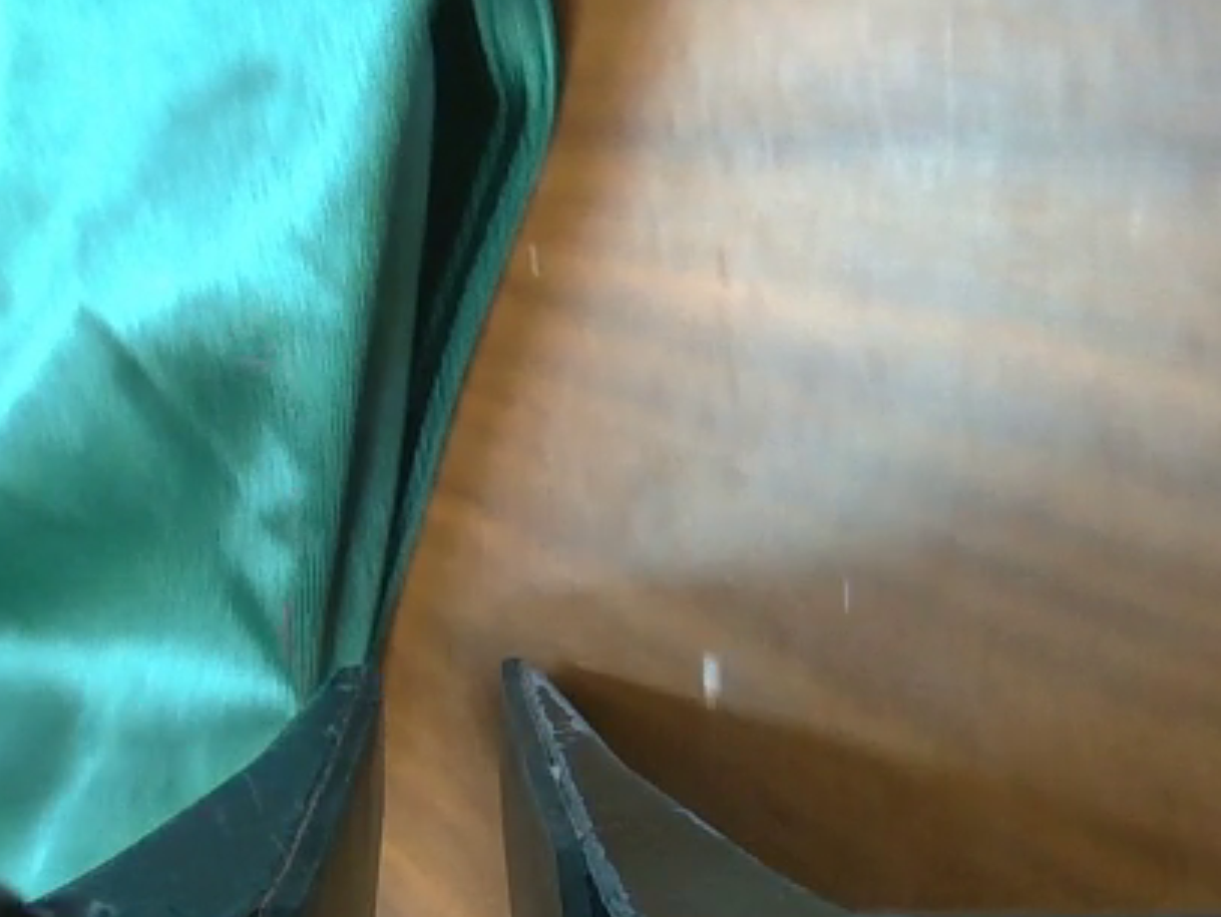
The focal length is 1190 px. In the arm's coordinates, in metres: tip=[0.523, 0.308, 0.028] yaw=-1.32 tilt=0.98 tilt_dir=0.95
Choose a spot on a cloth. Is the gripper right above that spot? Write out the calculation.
Cloth: pixel (163, 100)
Spot straight below the gripper: (494, 672)
Gap right in the image ≈ -0.060 m
Gap up in the image ≈ 0.078 m
Image right, in the arm's axes = (cos(yaw), sin(yaw)) = (cos(-1.32), sin(-1.32)) = (0.248, -0.969)
Image up, in the arm's axes = (-sin(yaw), cos(yaw)) = (0.969, 0.248)
Move = gap right × image right + gap up × image up = -0.060 × (0.248, -0.969) + 0.078 × (0.969, 0.248) = (0.061, 0.077) m
Goal = tip + move = (0.523, 0.308) + (0.061, 0.077) = (0.584, 0.385) m
Length of the move = √(0.061² + 0.077²) = 0.098 m
Lined up (within 0.02 m)? 0.098 ≥ 0.02, so no
